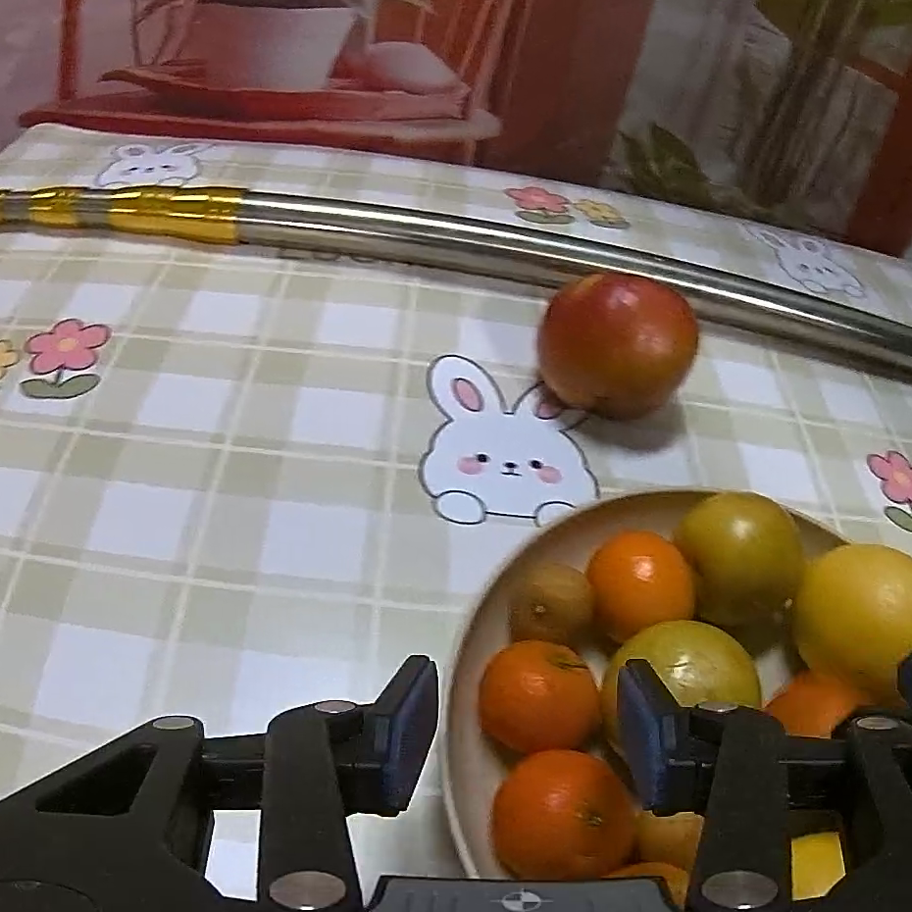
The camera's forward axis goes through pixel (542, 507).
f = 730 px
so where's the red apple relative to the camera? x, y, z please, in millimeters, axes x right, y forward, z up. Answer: (38, 286, 64)
